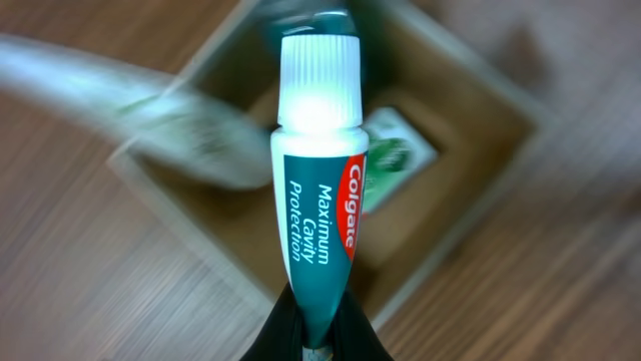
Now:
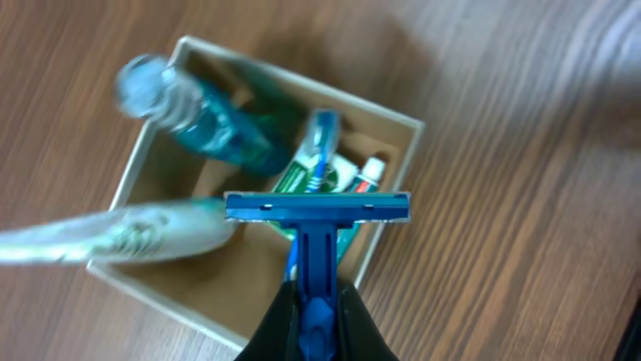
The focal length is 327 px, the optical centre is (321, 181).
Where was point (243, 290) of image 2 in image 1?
[261, 243]
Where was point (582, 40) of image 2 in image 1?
out of view
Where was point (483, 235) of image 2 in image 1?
[536, 272]
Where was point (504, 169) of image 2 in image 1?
[583, 212]
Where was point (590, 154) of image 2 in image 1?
out of view
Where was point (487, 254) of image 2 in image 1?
[534, 294]
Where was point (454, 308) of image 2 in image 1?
[479, 338]
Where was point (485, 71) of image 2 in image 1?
[599, 103]
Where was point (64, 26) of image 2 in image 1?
out of view
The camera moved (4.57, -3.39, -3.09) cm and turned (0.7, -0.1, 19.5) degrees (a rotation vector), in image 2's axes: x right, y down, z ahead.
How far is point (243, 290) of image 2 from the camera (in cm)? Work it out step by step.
Match in image 1: (261, 243)
Lens distortion: small
Without the rotation = (261, 243) rotated by (-0.7, 0.1, -19.5) degrees = (286, 263)
Parallax in x = 286 - 243 = 43 px
Pixels from centre = 286 - 321 = -35 px
Depth = (focal length * move right - pixels from centre * move ahead) / parallax = (327 * 4.57 - (-35) * (-3.09)) / 43 = (1494.39 - 108.15) / 43 = 1386.24 / 43 = 32.2 cm
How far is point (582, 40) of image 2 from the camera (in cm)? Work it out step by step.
Match in image 1: out of view, so can't triangulate
Depth ~ 29.3 cm
